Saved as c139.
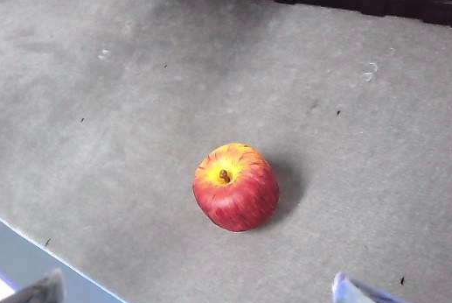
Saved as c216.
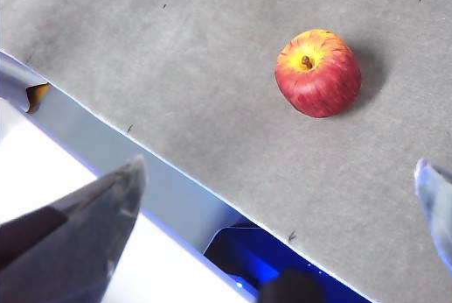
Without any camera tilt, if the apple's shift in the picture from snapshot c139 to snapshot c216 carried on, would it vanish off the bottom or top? top
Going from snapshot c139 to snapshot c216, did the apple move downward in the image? no
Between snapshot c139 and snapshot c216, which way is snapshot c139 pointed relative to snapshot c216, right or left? right
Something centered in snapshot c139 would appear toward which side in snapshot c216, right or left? right
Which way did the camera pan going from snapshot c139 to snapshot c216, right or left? left
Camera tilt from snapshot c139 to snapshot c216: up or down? down
